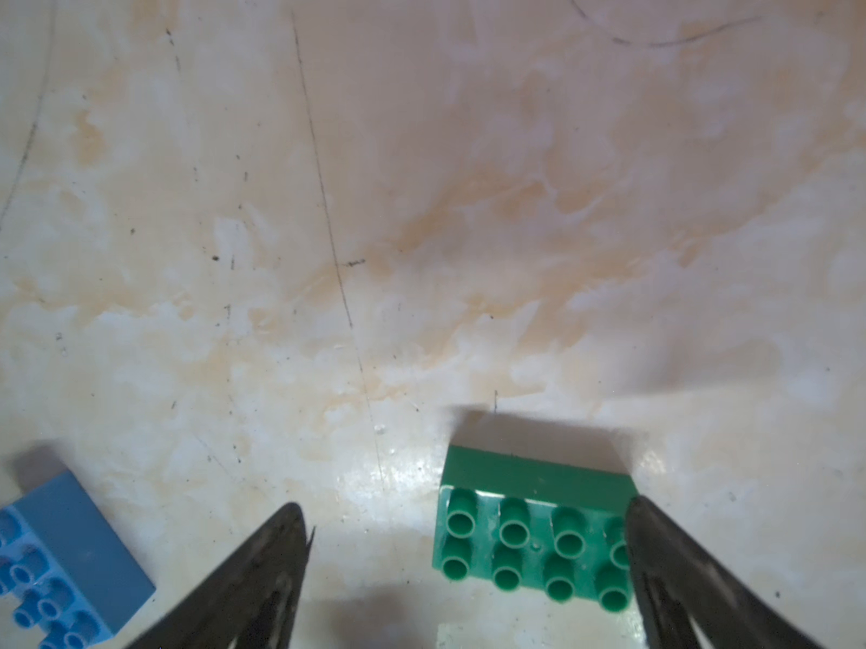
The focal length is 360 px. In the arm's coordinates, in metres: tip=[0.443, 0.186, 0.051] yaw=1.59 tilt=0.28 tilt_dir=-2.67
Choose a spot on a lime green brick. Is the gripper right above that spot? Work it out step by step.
Lime green brick: at (528, 517)
Where the gripper would land: (474, 475)
Error right in the image: about 0.017 m
Error up in the image: about -0.007 m
Image right, in the arm's axes = (cos(yaw), sin(yaw)) = (cos(1.59), sin(1.59)) = (-0.019, 1.000)
Image up, in the arm's axes = (-sin(yaw), cos(yaw)) = (-1.000, -0.019)
Move = error right * image right + error up * image up = 0.017 * (-0.019, 1.000) + (-0.007) * (-1.000, -0.019) = (0.007, 0.017) m
Target = tip + move = (0.443, 0.186) + (0.007, 0.017) = (0.450, 0.203) m
Distance to move = sqrt(0.007^2 + 0.017^2) = 0.018 m
Lined up (within 0.02 m)? 0.018 < 0.02, so yes
